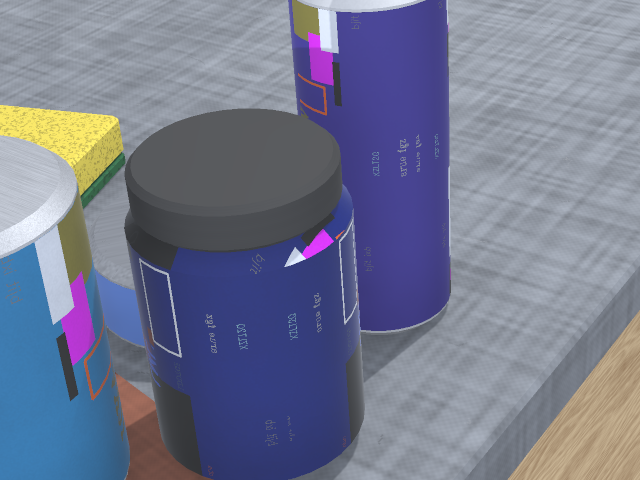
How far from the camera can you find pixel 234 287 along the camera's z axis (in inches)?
13.56

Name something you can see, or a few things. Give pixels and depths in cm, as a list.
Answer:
- jar [247, 292]: 34.6 cm

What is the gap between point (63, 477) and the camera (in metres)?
0.363

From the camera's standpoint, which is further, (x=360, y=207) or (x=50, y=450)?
(x=360, y=207)

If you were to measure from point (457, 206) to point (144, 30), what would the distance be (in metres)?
0.272

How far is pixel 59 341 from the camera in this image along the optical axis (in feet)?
1.128

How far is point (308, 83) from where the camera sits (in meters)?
0.410

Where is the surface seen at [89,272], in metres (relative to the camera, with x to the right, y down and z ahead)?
(-0.067, 0.009, 0.356)

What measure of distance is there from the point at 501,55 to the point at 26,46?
272 millimetres

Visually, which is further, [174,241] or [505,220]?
[505,220]

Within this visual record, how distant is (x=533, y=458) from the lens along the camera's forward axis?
1602 mm

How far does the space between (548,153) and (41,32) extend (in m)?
0.326

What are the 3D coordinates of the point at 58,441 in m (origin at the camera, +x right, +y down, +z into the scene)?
(-0.076, 0.058, 0.356)

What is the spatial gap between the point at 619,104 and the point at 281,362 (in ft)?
1.003

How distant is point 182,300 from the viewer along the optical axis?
351 mm

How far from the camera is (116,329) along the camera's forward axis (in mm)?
459

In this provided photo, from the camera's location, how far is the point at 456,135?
1.924 ft
